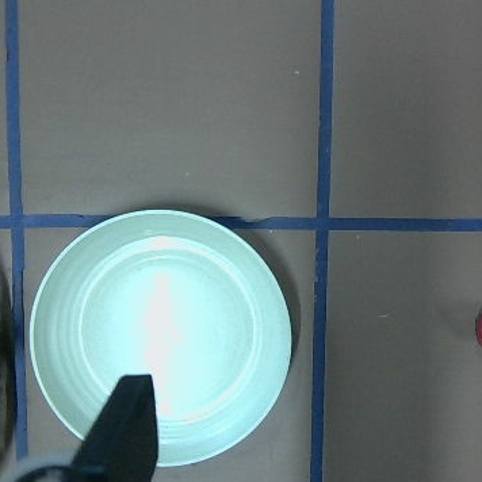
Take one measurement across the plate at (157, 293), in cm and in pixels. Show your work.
True size ≈ 19.8 cm
Edge pixels: (37, 291), (284, 377)
Apparent size = √((284 - 37)² + (377 - 291)²) = 262 px
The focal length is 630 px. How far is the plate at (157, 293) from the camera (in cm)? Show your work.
Distance from the camera = focal length × true size / apparent size = 630 × 19.8 / 262 = 47.6 cm
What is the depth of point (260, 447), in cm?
51.7
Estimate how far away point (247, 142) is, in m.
0.491
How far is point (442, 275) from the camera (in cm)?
50.4
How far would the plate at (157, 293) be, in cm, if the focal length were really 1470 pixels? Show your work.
Distance from the camera = focal length × true size / apparent size = 1470 × 19.8 / 262 = 111.1 cm
